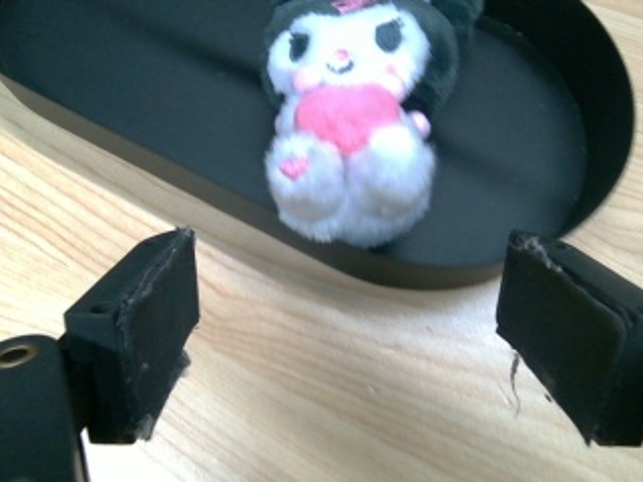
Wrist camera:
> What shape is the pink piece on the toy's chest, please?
A heart
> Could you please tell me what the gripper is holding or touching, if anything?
The gripper isn't holding anything; its jaws are open and empty.
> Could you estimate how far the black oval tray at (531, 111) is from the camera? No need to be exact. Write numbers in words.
One hundred ninety-four millimetres.
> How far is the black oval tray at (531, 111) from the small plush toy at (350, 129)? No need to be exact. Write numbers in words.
One hundred ten millimetres.
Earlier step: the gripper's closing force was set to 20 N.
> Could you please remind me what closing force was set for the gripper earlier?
The gripper's closing force was set to 20 N.
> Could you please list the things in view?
A plush toy, a black tray, gripper fingers and a wooden surface
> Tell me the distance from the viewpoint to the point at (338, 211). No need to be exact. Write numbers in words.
One hundred thirty-four millimetres.
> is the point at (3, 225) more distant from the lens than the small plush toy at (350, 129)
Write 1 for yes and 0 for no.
1
